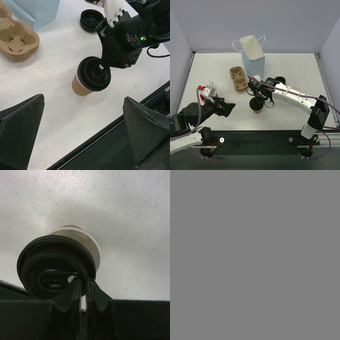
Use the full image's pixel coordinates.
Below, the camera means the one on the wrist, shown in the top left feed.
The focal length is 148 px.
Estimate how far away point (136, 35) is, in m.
0.233
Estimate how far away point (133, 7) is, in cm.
17.4
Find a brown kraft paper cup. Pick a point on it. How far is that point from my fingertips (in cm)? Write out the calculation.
Where the fingertips would meet: pixel (83, 98), depth ~ 14.9 cm
Brown kraft paper cup: pixel (78, 88), depth ~ 41.5 cm
Ahead = object depth - fingertip depth = 41.5 - 14.9 = 26.6 cm
Right of the fingertips ~ -2.3 cm
Down from the fingertips ~ 0.2 cm
Total distance = sqrt(ahead**2 + right**2 + down**2) = sqrt(26.6**2 + (-2.3)**2 + 0.2**2) = 26.7 cm
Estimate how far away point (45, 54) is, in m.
0.475
